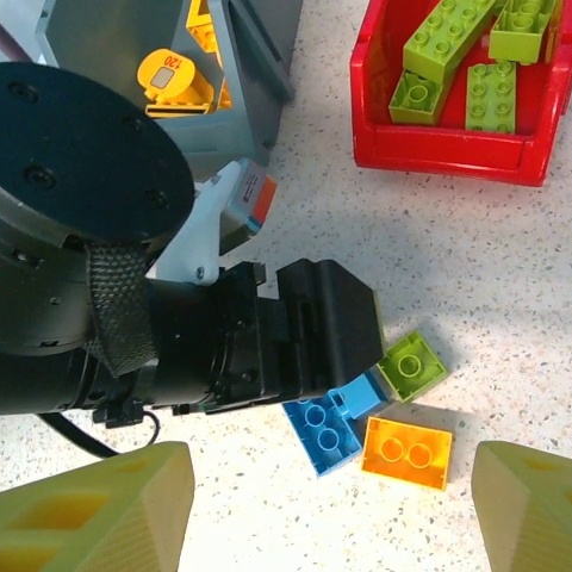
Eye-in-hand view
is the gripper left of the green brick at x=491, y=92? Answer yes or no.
Yes.
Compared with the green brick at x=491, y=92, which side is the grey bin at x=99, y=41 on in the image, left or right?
Left.
